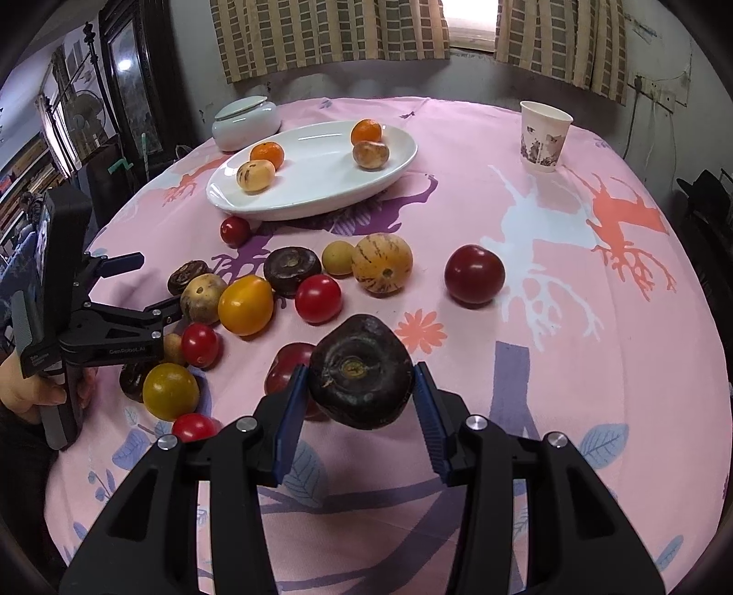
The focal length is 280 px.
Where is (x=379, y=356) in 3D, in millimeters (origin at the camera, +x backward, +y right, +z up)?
(-111, 7, -23)

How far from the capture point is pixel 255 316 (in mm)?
173

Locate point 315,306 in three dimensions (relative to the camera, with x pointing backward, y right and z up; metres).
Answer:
(-0.177, -0.030, -0.005)

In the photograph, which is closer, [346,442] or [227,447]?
[227,447]

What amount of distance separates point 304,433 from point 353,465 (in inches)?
1.30

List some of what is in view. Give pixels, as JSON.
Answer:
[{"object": "dark water chestnut", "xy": [359, 372]}]

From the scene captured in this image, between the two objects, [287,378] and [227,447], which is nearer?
[227,447]

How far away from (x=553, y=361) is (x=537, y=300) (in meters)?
0.05

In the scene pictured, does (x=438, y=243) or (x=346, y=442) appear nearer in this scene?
(x=346, y=442)

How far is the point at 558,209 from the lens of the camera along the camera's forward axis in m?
0.23

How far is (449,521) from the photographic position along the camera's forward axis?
0.10 meters

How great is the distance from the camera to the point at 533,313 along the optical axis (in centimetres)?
16.9

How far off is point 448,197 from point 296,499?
282 mm

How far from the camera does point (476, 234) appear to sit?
224 millimetres

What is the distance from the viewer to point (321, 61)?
71.9 cm

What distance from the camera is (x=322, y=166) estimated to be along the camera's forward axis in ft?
1.07

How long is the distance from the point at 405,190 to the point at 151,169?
5.427 ft

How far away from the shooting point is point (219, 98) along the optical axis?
1.01 meters
